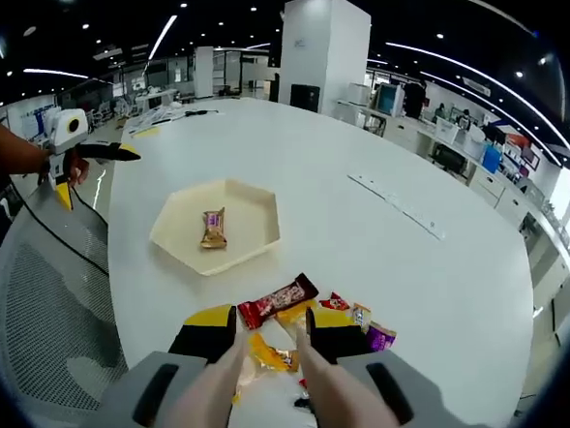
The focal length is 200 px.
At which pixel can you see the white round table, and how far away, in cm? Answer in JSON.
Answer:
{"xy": [353, 235], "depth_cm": 34.5}

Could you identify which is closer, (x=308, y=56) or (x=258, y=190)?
(x=258, y=190)

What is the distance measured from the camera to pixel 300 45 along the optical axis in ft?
7.66

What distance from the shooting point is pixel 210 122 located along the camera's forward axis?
34.89 inches

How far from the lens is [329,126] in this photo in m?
0.96

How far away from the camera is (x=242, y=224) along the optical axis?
0.33 meters

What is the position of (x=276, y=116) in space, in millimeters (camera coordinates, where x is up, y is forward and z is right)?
(534, 1031, -42)

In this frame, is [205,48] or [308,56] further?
[205,48]

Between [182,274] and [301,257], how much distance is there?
0.17 metres

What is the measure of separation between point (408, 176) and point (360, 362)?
0.69 m

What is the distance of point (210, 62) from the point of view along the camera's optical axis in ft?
15.53

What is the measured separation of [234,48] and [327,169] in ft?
22.57

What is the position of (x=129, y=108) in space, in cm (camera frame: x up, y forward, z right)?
(296.6, 385.3, -424.0)

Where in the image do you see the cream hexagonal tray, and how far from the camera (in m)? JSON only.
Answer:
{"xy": [220, 226], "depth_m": 0.303}

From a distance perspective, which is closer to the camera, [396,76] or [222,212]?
[222,212]

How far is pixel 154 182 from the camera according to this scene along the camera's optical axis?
1.397ft

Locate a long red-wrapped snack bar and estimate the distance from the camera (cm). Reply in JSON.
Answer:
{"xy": [276, 301], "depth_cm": 22.5}

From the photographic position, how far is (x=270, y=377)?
161 mm

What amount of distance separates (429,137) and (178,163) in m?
2.91

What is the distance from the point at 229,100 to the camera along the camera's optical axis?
1.57m
